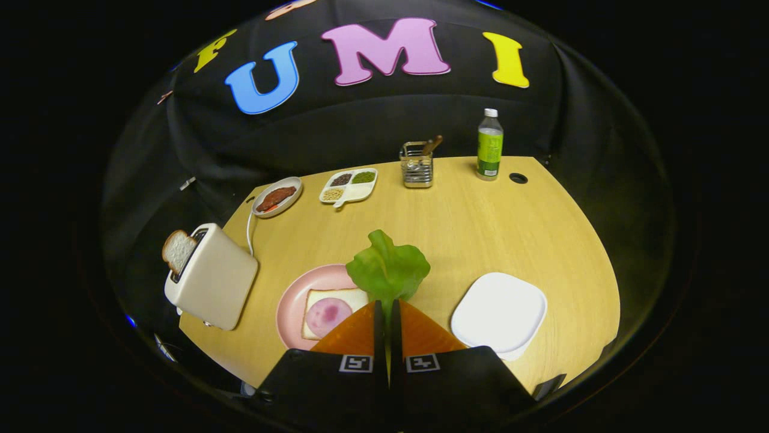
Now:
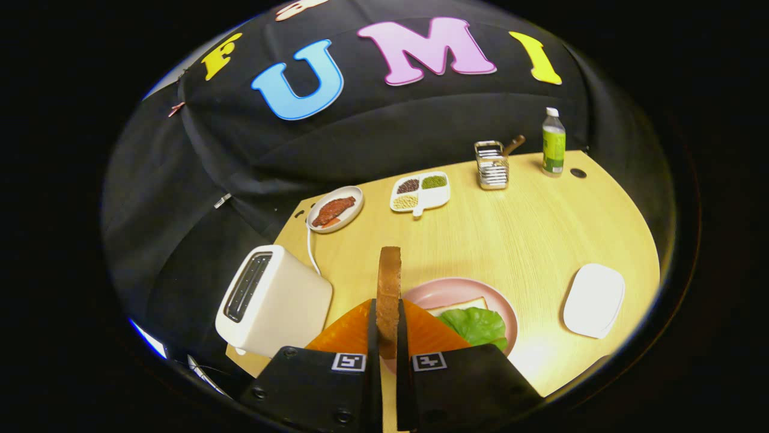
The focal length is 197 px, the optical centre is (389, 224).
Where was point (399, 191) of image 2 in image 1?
[332, 184]
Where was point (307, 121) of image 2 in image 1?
[264, 116]
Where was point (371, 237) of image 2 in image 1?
[298, 224]
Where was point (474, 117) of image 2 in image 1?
[418, 117]
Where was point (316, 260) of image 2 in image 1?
[252, 241]
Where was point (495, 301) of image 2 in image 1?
hidden
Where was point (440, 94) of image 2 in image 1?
[387, 94]
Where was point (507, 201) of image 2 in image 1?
[425, 200]
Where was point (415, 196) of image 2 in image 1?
[342, 189]
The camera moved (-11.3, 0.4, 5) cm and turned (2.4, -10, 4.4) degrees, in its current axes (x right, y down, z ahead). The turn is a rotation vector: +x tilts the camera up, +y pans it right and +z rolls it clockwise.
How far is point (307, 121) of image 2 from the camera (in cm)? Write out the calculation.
Match in image 1: (264, 116)
Lens distortion: too large to triangulate
Depth: about 56.8 cm
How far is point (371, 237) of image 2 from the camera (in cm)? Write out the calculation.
Match in image 1: (298, 224)
Lens distortion: too large to triangulate
Depth: about 46.8 cm
